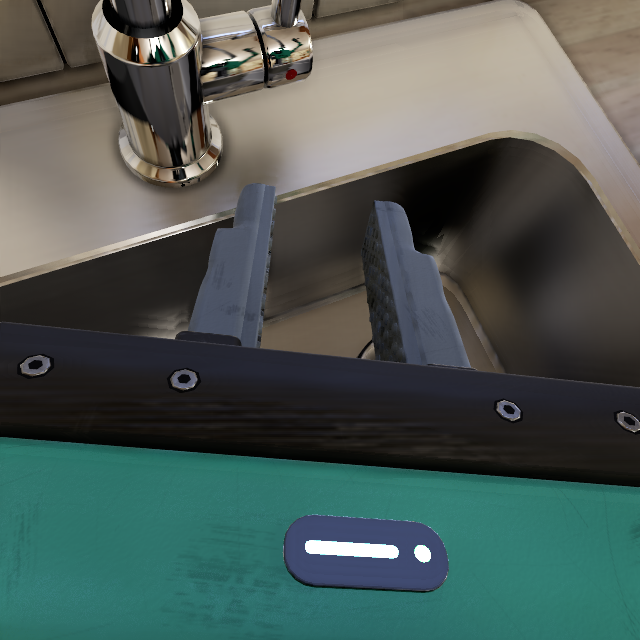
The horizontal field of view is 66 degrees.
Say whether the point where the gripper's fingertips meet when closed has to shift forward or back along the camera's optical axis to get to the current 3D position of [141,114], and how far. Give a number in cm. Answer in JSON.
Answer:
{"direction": "forward", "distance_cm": 5.5}

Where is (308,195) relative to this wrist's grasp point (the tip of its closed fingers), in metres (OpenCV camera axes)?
(-0.007, -0.037, 0.113)

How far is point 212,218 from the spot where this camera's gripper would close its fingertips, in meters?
0.115

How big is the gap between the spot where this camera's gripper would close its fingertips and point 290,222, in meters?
0.135

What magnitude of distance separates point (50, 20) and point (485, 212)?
0.982 feet

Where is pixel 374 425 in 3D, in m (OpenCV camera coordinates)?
(0.008, 0.015, 0.072)

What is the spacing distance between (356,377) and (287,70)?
0.642 feet

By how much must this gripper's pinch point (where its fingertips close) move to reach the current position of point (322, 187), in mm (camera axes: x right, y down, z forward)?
(1, -41, 114)

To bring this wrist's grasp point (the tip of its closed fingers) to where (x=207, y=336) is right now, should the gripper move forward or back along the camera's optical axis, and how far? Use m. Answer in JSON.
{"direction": "back", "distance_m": 0.069}

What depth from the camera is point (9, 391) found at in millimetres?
66

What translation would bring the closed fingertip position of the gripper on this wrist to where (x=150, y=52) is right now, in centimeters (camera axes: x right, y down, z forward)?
(-6.5, -6.9, 2.7)

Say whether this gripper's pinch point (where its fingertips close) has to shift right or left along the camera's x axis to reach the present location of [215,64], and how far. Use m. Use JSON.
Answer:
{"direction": "left", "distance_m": 0.045}

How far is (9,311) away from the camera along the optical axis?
0.836 feet

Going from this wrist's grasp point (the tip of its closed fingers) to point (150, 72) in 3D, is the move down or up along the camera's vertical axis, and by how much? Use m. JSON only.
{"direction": "up", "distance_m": 0.064}

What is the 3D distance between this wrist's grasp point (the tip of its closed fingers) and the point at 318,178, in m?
0.121

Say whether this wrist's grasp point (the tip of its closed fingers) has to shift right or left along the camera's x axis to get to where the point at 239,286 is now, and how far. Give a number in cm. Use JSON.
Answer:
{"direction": "left", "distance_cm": 1.8}

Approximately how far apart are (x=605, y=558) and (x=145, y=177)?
0.252 meters

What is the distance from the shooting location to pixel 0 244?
236 mm

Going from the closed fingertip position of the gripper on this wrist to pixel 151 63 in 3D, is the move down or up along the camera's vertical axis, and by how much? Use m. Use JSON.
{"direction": "up", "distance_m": 0.066}

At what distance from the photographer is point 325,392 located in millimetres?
75
